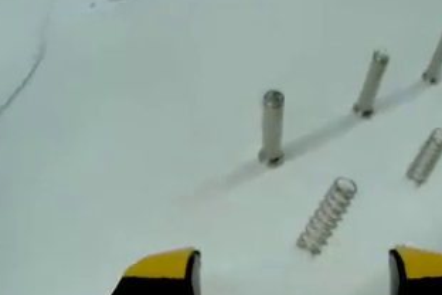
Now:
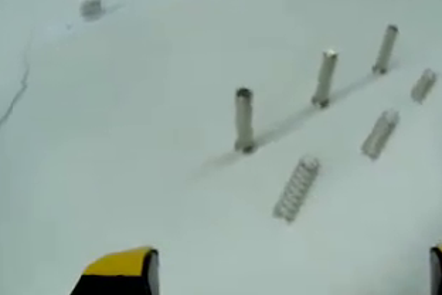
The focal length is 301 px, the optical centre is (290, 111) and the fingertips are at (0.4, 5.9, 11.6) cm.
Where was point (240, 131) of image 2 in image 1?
[266, 139]
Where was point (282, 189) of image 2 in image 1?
[310, 215]
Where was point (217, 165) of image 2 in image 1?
[237, 177]
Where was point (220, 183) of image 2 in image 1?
[239, 200]
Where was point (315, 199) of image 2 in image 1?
[348, 229]
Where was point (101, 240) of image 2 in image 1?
[105, 246]
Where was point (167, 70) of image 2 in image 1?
[190, 61]
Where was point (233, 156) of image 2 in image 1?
[256, 168]
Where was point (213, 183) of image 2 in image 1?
[228, 200]
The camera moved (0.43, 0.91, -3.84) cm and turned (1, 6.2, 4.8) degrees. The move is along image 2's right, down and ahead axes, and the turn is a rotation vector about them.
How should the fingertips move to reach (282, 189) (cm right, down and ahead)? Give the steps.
Match in image 1: (310, 215)
Lens distortion: small
Corrected for the turn = (310, 215) rotated by (-1, -6.2, -4.8) degrees = (286, 220)
Parallax in y = 220 - 189 = 31 px
Pixels from centre = 220 - 111 = 109 px
Depth = (focal length * move down - pixels from centre * move ahead) / parallax = (301 * 0.91 - 109 * (-3.84)) / 31 = (273.91 - (-418.56)) / 31 = 692.47 / 31 = 22.3 cm
Right of the camera = (x - centre x) * depth / focal length = (282 - 290) * 22.3 / 301 = -0.6 cm
Down from the camera = (y - centre y) * depth / focal length = (189 - 111) * 22.3 / 301 = 5.8 cm
From the fingertips = (right, down, depth) - fingertips = (-0.6, 5.8, 22.3) - (0.4, 5.9, 11.6) = (-1.0, -0.1, 10.7) cm
Would closing now pinch that exact spot? no
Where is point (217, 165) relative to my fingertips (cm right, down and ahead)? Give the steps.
Match in image 1: (237, 177)
Lens distortion: small
Corrected for the turn = (237, 177) rotated by (-1, -6.2, -4.8) degrees = (209, 190)
Parallax in y = 190 - 165 = 25 px
Pixels from centre = 190 - 111 = 79 px
Depth = (focal length * move down - pixels from centre * move ahead) / parallax = (301 * 0.91 - 79 * (-3.84)) / 25 = (273.91 - (-303.36)) / 25 = 577.27 / 25 = 23.1 cm
Right of the camera = (x - centre x) * depth / focal length = (217 - 290) * 23.1 / 301 = -5.6 cm
Down from the camera = (y - centre y) * depth / focal length = (165 - 111) * 23.1 / 301 = 4.1 cm
From the fingertips = (right, down, depth) - fingertips = (-5.6, 4.1, 23.1) - (0.4, 5.9, 11.6) = (-6.0, -1.8, 11.5) cm
Would closing now pinch that exact spot? no
